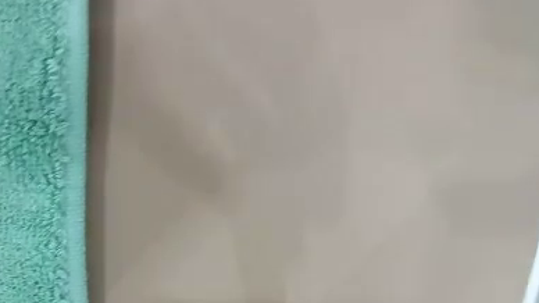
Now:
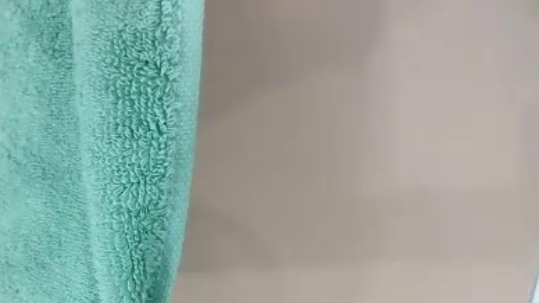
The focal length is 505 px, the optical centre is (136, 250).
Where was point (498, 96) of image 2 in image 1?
[449, 214]
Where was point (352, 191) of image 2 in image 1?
out of view
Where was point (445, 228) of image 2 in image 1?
out of view
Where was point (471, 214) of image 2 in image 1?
out of view
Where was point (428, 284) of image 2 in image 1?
out of view
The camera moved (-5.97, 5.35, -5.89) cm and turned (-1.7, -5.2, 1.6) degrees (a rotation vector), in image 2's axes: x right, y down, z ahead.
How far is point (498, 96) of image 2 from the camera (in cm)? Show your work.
Match in image 1: (449, 214)
Lens distortion: too large to triangulate
Depth by eye ≈ 18.3 cm
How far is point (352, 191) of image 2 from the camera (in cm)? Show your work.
Match in image 1: out of view, so can't triangulate
Depth by eye ≈ 21.5 cm
